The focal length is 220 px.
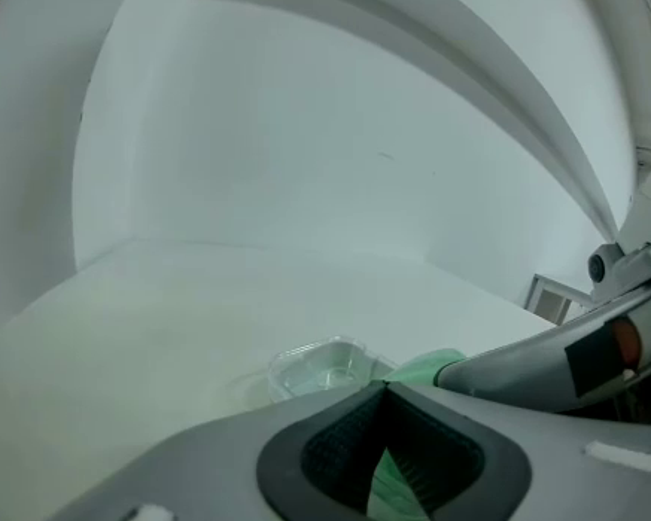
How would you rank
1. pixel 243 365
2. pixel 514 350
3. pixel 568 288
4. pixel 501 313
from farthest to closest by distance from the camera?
pixel 568 288 → pixel 501 313 → pixel 243 365 → pixel 514 350

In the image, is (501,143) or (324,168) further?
(501,143)

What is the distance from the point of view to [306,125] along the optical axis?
49.1 centimetres

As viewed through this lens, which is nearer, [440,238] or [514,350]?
[514,350]

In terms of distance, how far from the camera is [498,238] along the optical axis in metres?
0.78

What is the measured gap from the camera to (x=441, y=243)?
69.6 centimetres

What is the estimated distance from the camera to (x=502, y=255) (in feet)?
2.70

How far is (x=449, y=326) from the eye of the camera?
27.5 centimetres

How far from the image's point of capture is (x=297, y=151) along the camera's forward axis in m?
0.50

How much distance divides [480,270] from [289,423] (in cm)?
98.5

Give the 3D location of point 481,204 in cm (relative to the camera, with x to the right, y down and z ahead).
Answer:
(57.2, -22.1, 69.9)

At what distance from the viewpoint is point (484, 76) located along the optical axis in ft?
1.78

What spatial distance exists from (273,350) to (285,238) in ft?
1.27

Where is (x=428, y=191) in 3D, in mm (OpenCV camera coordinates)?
(305, -218, 623)

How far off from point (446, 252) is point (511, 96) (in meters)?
0.70

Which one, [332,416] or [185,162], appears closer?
[332,416]

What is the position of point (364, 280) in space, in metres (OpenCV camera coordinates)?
(0.072, 0.038, 0.419)

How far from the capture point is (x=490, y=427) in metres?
0.05

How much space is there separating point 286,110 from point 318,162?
13.9 centimetres

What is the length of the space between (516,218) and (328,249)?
87.9 cm

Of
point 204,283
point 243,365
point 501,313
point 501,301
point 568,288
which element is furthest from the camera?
point 568,288

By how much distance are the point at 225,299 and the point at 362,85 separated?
56.8 cm

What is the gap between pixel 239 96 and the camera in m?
0.44
